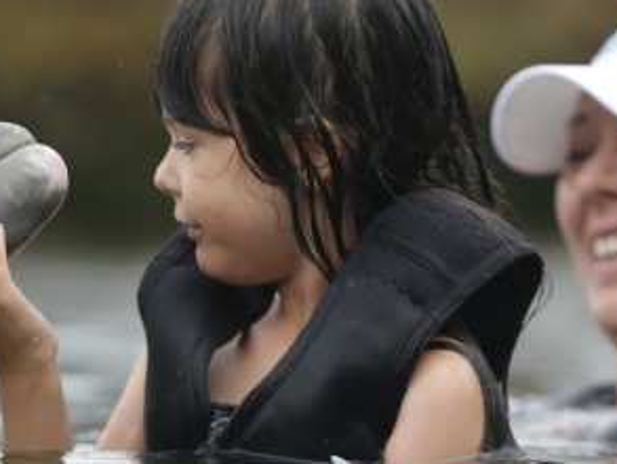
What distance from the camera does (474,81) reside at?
3904cm

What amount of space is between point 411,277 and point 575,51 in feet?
98.6

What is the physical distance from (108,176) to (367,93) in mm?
27615

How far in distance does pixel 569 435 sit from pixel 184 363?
2573mm

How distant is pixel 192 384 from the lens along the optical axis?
11200 millimetres

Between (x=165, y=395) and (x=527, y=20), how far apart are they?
31.1 m

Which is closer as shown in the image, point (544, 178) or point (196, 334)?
point (196, 334)

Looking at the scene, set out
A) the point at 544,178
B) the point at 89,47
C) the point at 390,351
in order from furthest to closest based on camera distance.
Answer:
1. the point at 89,47
2. the point at 544,178
3. the point at 390,351

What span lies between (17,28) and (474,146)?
104 ft

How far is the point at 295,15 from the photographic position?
35.1ft

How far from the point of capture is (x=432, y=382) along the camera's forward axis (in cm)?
1050

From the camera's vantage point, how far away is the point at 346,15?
10.7 m

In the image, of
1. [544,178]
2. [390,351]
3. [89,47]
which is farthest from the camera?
[89,47]

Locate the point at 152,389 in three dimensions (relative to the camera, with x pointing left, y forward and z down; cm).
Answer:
(33, 1146, 33)

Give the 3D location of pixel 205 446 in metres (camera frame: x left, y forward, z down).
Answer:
(0.21, 11.12, 0.44)

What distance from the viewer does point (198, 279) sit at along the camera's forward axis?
1151 centimetres

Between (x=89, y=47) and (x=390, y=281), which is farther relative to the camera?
(x=89, y=47)

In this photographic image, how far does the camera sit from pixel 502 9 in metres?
43.1

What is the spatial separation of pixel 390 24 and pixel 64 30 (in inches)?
1254

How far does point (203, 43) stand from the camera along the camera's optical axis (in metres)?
10.8

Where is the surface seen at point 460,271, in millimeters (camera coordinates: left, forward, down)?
(-300, 10667, 77)

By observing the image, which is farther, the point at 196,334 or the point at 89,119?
the point at 89,119

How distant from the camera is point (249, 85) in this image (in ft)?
34.9
